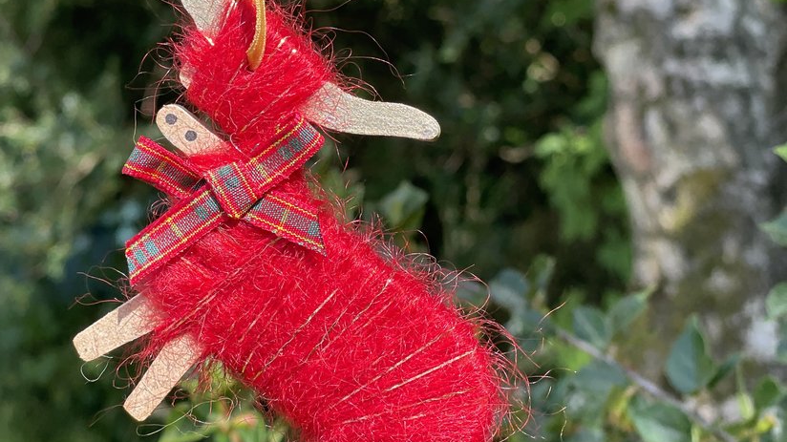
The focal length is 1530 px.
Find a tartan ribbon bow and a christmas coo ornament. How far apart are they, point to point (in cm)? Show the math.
Tartan ribbon bow: at (222, 196), depth ≈ 28.2 cm
Christmas coo ornament: at (298, 282), depth ≈ 28.1 cm
Gap across the image ≈ 2.1 cm
Depth gap = 28.2 − 28.1 = 0.1 cm
Straight-line distance = √(gap across the image² + depth gap²) = √(2.1² + 0.1²) = 2.1 cm
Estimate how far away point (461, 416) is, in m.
0.28
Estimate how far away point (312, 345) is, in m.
0.28
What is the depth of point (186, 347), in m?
0.28
